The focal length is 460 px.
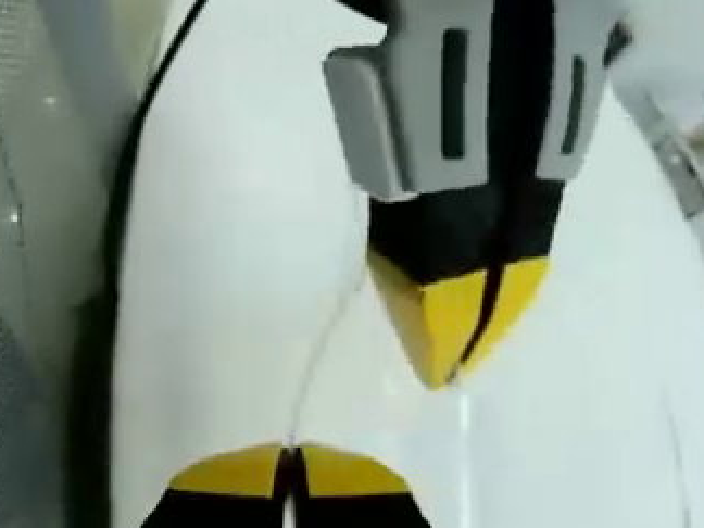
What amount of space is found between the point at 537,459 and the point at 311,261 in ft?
0.703

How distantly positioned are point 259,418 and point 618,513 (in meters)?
0.343

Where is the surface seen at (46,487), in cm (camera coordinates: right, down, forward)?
(-12.4, 10.1, 14.7)

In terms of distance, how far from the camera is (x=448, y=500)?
237 mm

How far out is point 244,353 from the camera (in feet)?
0.702

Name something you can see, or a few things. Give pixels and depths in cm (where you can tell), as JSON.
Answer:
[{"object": "black cable", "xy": [181, 38]}, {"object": "table", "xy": [240, 231], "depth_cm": 24.3}]

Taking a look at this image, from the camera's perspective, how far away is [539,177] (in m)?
0.113

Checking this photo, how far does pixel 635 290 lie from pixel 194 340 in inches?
21.42

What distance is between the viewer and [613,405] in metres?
0.376

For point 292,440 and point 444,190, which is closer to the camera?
point 444,190

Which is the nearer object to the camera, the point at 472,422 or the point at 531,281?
the point at 531,281

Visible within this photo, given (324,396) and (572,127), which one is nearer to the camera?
(572,127)

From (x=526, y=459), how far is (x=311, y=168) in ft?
0.817

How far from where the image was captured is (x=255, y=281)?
235 mm

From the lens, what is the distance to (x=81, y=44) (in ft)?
0.617

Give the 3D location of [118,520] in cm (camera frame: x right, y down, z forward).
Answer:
(-8.9, 10.7, 14.8)

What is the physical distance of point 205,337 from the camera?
206 millimetres

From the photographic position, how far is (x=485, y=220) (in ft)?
0.361
